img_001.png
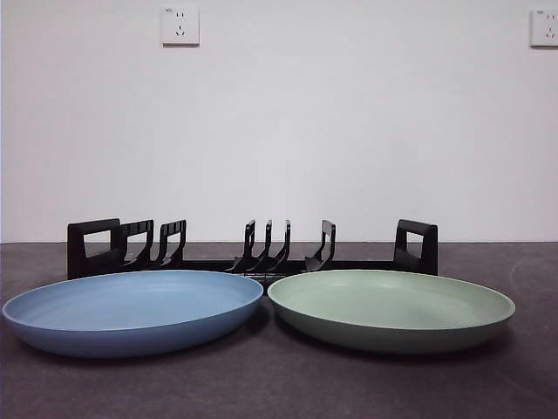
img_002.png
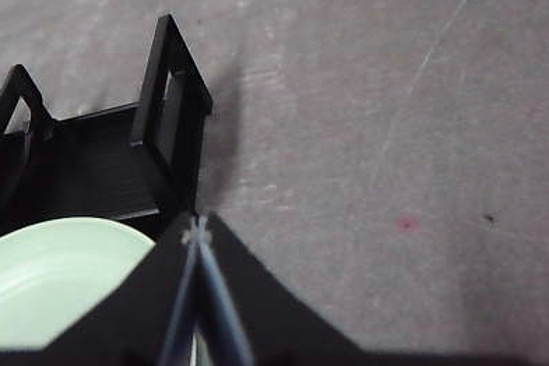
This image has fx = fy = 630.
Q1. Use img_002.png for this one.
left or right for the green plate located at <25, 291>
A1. left

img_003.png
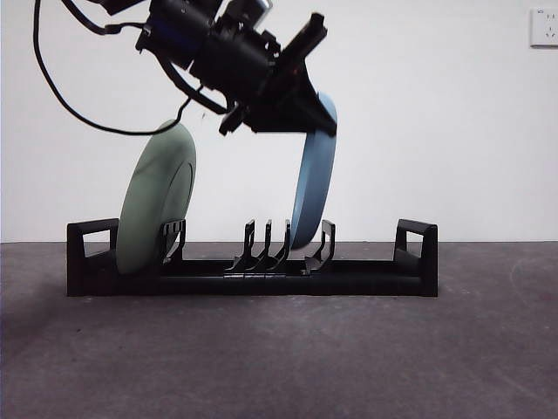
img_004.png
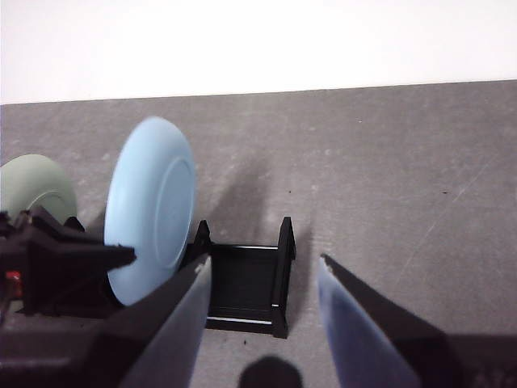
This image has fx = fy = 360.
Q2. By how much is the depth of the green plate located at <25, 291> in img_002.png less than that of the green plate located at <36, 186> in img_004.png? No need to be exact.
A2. 75 mm

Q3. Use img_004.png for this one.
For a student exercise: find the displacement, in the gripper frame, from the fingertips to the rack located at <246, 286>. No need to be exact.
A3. left: 23 mm, then down: 209 mm, then forward: 277 mm

